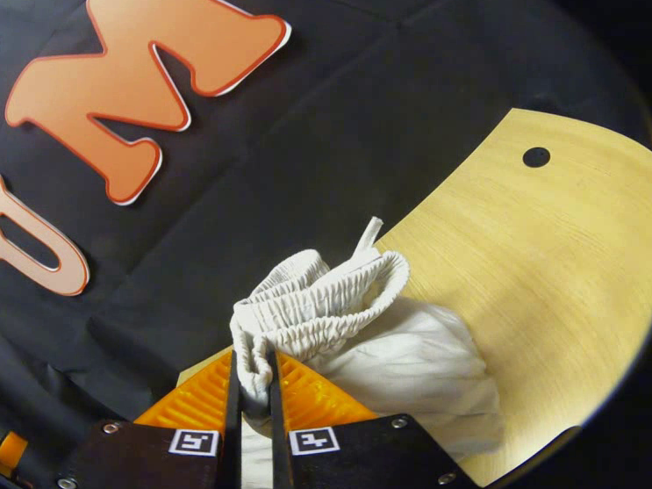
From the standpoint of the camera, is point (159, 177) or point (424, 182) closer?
point (159, 177)

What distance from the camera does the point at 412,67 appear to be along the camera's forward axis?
33.0 centimetres

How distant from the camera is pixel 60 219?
31.9 centimetres

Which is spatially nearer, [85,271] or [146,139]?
[146,139]

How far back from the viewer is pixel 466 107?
39.3 centimetres

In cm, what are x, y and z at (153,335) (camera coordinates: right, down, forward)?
(-38.8, 25.4, 53.5)

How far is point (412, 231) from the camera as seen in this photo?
418mm

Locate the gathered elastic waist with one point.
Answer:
(319,305)

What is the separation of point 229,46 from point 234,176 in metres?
0.210

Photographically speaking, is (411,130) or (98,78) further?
(411,130)

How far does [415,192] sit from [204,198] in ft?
1.144

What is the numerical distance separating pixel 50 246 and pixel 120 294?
0.189 meters

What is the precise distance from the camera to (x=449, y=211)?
387 millimetres

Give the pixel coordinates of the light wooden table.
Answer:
[562,262]

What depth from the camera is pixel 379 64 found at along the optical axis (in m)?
0.318

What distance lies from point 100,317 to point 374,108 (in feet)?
2.385

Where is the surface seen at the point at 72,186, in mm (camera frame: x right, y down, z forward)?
(-388, -103, 295)

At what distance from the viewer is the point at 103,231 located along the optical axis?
36.1 centimetres

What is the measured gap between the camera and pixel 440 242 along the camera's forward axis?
0.362 metres
